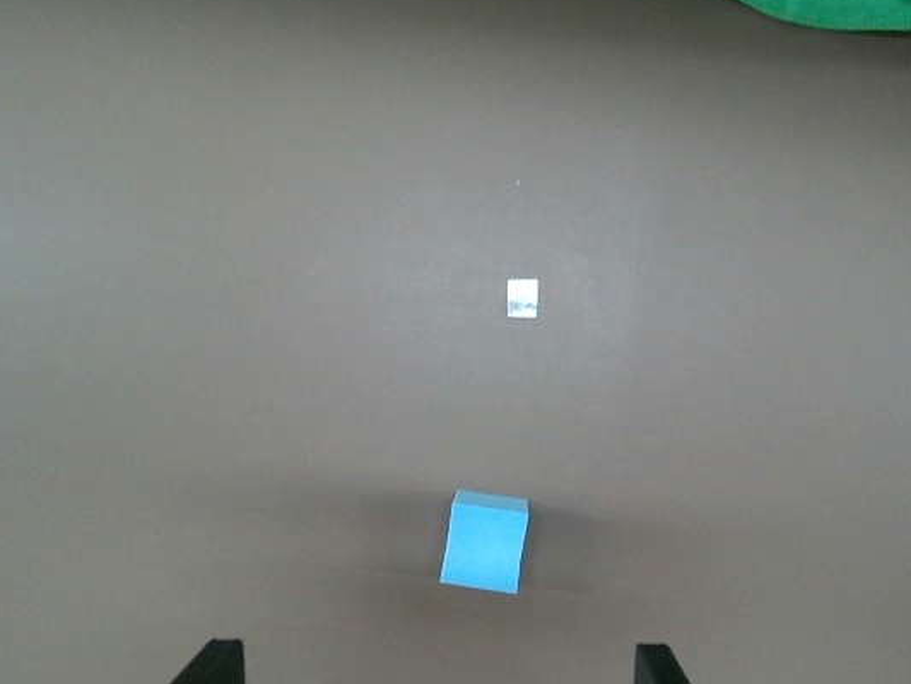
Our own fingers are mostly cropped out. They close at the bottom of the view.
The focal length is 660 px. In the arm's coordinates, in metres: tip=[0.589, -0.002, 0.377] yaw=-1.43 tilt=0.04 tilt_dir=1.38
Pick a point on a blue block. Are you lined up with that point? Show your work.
Blue block: at (487, 525)
Going straight down, the gripper lands at: (487, 446)
Offset right in the picture ≈ 0.001 m
Offset up in the picture ≈ -0.053 m
Picture right, in the arm's axes = (cos(yaw), sin(yaw)) = (cos(-1.43), sin(-1.43)) = (0.140, -0.990)
Picture up, in the arm's axes = (-sin(yaw), cos(yaw)) = (0.990, 0.140)
Move = offset right · picture right + offset up · picture up = 0.001 · (0.140, -0.990) + (-0.053) · (0.990, 0.140) = (-0.052, -0.008) m
Goal = tip + move = (0.589, -0.002) + (-0.052, -0.008) = (0.537, -0.010) m
Distance to move = √((-0.052)² + (-0.008)²) = 0.053 m
Lined up (within 0.02 m)? 0.053 ≥ 0.02, so no
